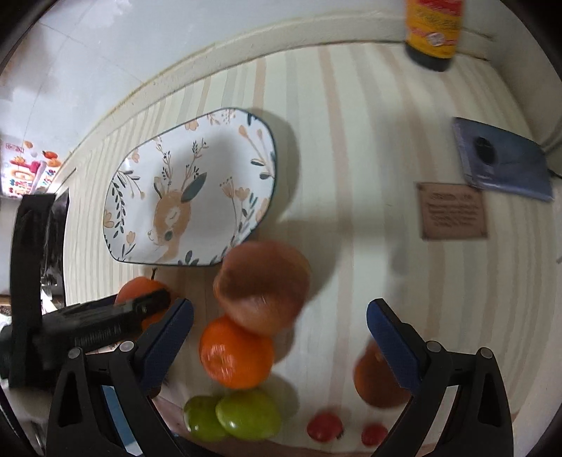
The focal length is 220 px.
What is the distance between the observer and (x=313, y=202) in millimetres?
181

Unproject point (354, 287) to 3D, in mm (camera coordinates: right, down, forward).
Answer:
(59, 38, 163)

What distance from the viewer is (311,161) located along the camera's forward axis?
0.184 m

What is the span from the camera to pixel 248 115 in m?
0.177

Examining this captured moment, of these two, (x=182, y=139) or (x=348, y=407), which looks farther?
(x=182, y=139)

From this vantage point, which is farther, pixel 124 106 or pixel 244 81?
pixel 124 106

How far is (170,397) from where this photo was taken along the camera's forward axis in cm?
21.6

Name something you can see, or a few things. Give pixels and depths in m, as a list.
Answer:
- blurred apple (262, 286): 0.127 m
- mandarin (236, 351): 0.140 m

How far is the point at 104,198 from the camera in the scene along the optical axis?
30.6 cm

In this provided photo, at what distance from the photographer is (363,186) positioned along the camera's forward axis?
16.8 cm

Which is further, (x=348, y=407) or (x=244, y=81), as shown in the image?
(x=244, y=81)

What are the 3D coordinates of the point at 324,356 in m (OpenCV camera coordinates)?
(0.038, 0.101, 0.164)

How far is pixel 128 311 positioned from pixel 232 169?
157mm

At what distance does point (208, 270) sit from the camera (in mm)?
207

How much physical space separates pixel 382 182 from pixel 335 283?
93mm

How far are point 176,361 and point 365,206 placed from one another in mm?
270

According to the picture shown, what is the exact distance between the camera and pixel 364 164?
169 millimetres

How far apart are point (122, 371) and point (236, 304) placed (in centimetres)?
8.5
